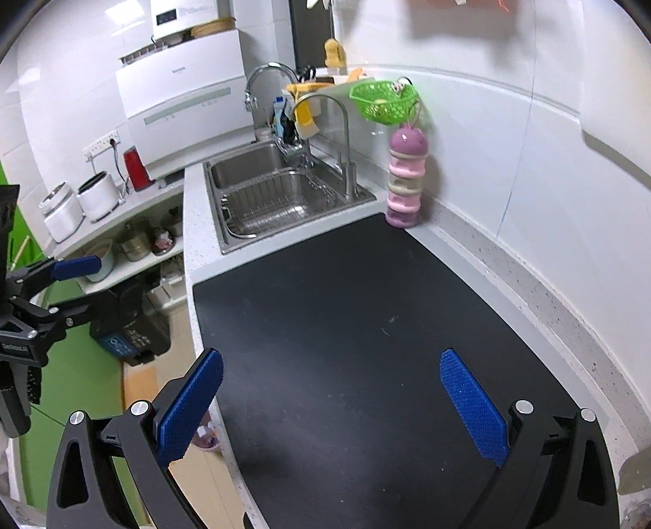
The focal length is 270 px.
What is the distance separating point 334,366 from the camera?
34.5 centimetres

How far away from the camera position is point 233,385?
0.33m

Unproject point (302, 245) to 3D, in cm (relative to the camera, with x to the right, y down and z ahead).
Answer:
(-4.6, -3.8, 53.9)

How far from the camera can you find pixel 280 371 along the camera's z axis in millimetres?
344

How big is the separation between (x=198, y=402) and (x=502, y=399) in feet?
1.22

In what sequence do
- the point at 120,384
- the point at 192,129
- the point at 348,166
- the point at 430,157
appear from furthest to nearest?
the point at 120,384 → the point at 192,129 → the point at 348,166 → the point at 430,157

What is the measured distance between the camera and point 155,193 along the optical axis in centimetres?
105.5

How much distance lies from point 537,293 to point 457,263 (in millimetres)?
169

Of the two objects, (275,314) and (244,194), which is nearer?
(275,314)

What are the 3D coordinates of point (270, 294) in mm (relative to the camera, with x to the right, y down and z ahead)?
(-95, 52, 450)

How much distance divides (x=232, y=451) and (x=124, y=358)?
144.8cm

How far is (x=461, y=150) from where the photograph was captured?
412 millimetres

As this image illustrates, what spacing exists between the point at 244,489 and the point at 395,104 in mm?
647

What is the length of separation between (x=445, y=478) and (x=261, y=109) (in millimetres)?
1547

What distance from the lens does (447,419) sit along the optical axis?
0.27m

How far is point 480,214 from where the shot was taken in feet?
1.42

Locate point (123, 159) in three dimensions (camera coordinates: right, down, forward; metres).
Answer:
(-1.145, -0.611, 1.077)

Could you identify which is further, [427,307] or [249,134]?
[249,134]

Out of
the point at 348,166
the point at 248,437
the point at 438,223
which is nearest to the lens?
the point at 248,437

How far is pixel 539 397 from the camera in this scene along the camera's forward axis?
0.827 ft

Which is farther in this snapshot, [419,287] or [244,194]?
[244,194]

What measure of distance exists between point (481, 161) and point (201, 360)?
0.49m

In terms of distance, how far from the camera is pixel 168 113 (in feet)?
2.71
